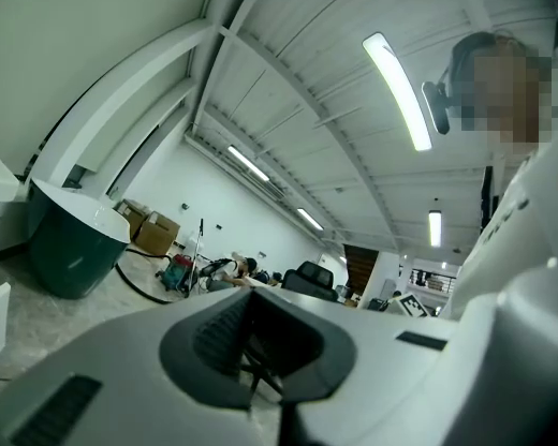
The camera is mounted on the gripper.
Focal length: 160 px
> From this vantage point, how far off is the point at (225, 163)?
Roughly 384.1 centimetres from the viewpoint.
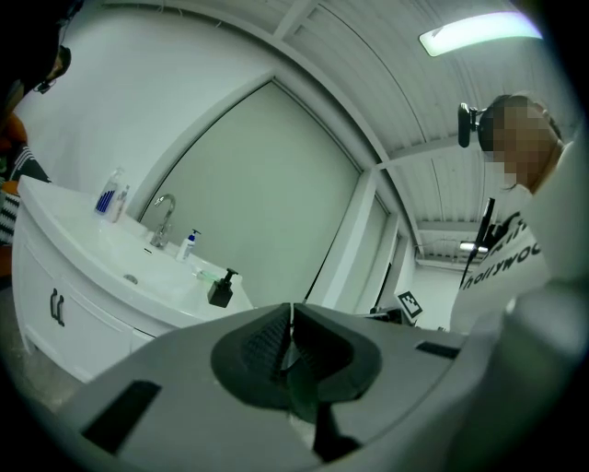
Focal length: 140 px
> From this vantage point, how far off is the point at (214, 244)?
Roughly 89.0 centimetres from the viewpoint.
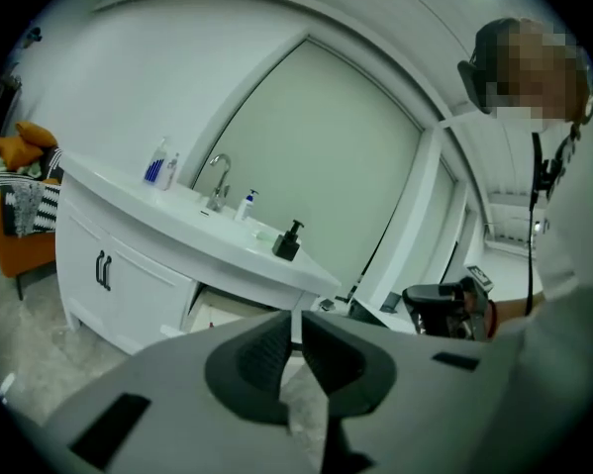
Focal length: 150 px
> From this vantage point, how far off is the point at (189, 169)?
Roughly 71.4 centimetres from the viewpoint.
